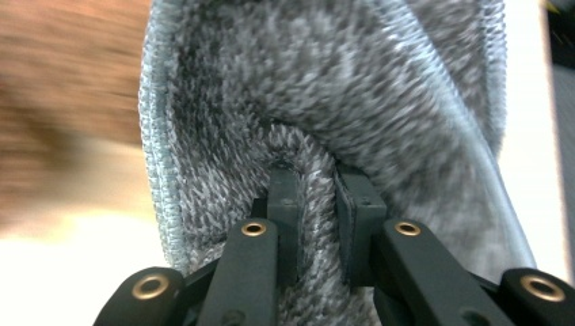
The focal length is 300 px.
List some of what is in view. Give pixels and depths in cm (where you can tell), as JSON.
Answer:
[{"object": "bear", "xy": [61, 67], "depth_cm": 17.7}, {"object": "grey terry cloth", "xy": [339, 87]}]

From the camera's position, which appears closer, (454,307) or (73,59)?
(454,307)

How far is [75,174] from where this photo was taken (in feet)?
0.506

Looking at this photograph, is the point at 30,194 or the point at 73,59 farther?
the point at 73,59

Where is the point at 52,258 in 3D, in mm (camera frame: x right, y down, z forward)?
(-112, 46, 139)

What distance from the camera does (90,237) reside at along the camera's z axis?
0.144m

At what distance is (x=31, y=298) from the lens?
0.436 feet

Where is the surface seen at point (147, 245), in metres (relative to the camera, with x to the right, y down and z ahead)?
(-0.069, 0.041, 0.145)

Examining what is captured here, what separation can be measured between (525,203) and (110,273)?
0.748 feet

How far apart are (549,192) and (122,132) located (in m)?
0.252

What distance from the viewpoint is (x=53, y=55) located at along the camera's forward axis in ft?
0.589

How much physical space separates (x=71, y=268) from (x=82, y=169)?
0.050m

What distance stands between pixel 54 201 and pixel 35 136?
4.1 cm

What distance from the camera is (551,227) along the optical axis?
167 mm

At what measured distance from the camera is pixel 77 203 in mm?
149

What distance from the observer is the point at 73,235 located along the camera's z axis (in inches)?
5.66

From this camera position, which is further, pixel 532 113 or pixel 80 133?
pixel 532 113

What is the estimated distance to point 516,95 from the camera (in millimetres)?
201
